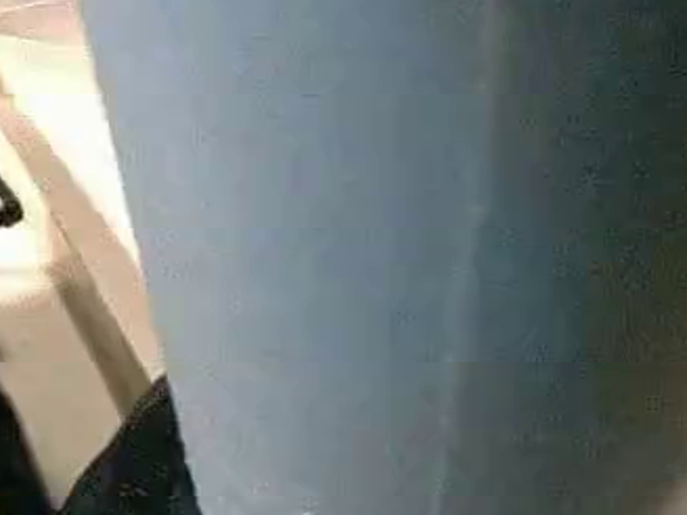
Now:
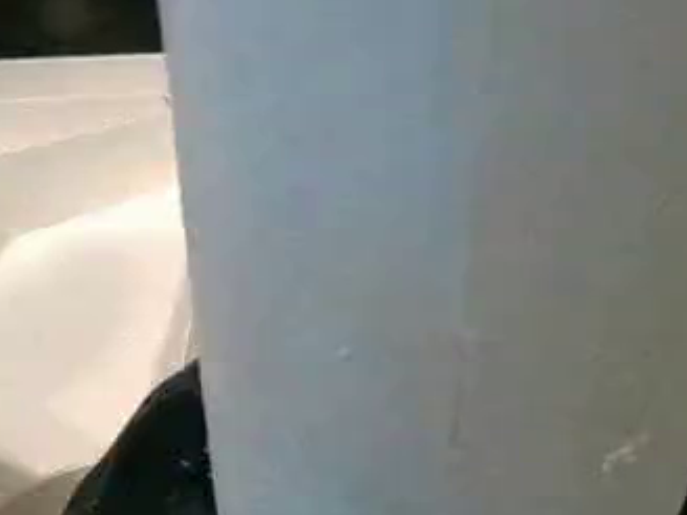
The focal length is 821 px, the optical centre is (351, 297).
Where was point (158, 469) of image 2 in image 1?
on the gripper
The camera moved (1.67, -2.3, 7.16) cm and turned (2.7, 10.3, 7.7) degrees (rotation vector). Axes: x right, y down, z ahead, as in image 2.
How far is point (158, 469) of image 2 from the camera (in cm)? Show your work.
Same point in image 1: it moves with the camera, so can't triangulate
Estimated depth ~ 7.5 cm
